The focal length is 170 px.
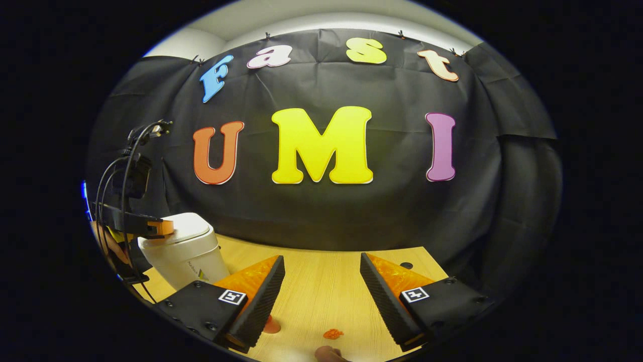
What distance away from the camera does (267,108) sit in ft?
1.87

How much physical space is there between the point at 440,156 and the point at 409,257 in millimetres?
480

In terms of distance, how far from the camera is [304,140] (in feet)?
1.82

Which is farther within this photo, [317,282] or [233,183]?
[233,183]

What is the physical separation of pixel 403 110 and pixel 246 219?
32.54 inches

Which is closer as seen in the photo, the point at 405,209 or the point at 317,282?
the point at 317,282

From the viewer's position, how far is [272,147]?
57.3cm

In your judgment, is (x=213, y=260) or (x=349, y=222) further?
(x=349, y=222)

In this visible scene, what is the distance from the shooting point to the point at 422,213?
555 millimetres

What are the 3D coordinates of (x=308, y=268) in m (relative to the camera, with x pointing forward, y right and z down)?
(0.524, -0.051, 0.350)

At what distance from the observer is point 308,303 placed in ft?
1.13

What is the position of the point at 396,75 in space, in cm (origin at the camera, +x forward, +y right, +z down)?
(52.6, 34.2, -57.7)

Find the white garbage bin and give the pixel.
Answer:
(186,254)

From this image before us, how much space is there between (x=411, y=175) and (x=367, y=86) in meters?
0.45

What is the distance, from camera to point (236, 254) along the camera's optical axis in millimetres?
566

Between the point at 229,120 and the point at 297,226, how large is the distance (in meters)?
0.61

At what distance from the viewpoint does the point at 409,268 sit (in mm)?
472

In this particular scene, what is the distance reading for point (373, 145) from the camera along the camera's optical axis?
532 mm
